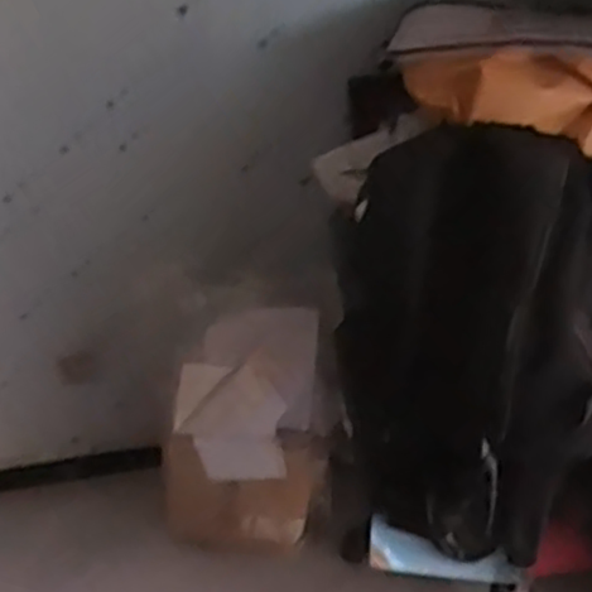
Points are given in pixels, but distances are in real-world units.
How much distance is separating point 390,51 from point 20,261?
828mm

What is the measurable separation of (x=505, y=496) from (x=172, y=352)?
793 millimetres

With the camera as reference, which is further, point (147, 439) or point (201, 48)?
point (147, 439)

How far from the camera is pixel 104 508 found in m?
1.875

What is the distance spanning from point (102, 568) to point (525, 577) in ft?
3.066

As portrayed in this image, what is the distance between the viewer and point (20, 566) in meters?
1.810

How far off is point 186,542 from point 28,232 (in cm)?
70.7

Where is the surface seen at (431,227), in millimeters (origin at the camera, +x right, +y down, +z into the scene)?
(174, -88, 1082)

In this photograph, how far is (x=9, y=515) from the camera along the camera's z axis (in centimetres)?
191.2

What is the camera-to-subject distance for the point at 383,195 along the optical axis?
1.091m

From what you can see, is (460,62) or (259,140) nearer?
(460,62)

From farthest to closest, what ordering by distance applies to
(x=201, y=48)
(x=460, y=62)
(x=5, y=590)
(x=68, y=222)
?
1. (x=5, y=590)
2. (x=68, y=222)
3. (x=201, y=48)
4. (x=460, y=62)

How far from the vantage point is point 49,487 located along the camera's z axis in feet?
6.453

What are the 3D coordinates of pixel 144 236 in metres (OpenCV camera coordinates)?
(-0.281, -0.110, 1.545)

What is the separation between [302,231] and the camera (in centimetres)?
160.3

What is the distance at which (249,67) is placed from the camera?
4.492 ft

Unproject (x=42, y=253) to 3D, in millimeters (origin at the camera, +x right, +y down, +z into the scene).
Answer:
(-477, -80, 1560)

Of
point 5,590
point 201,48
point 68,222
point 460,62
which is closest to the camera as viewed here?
point 460,62

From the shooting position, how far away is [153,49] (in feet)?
4.373

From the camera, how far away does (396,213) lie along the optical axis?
110.2cm

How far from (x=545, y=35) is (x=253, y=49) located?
49.9 centimetres

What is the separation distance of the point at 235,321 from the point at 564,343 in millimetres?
567

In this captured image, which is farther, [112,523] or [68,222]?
[112,523]
